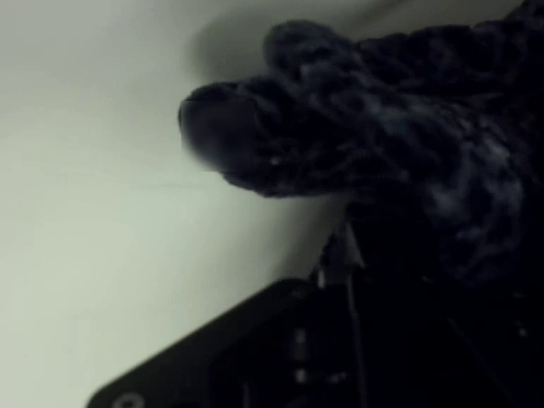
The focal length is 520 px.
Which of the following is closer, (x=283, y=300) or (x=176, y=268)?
(x=283, y=300)

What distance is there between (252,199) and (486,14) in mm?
111

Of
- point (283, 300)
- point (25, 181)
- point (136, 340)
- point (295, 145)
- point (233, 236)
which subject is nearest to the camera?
point (283, 300)

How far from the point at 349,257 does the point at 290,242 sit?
8.1cm

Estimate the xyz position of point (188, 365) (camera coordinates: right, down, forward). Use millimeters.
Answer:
(-16, 30, 97)

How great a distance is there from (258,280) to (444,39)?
5.29 inches

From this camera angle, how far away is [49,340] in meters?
0.251

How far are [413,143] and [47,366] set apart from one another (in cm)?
22.1

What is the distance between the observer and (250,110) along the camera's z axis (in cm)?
13.9

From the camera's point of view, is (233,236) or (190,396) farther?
(233,236)

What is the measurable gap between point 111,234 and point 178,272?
0.035 m

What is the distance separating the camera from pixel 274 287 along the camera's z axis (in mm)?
123

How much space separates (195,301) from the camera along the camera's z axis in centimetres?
24.7

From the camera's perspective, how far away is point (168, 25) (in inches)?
6.70

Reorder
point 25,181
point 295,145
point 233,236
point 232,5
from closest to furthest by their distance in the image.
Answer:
point 295,145, point 232,5, point 25,181, point 233,236

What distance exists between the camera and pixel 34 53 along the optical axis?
170 mm

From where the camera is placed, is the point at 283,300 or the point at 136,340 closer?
the point at 283,300

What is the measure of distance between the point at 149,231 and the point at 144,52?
7.8cm

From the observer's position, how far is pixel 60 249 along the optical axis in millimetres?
219

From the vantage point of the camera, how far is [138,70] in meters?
0.178

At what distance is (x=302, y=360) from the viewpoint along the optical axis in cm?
12.5

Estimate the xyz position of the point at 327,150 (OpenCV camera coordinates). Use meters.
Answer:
(0.015, -0.015, 0.142)

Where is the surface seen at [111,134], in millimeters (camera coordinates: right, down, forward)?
(-59, -26, 191)
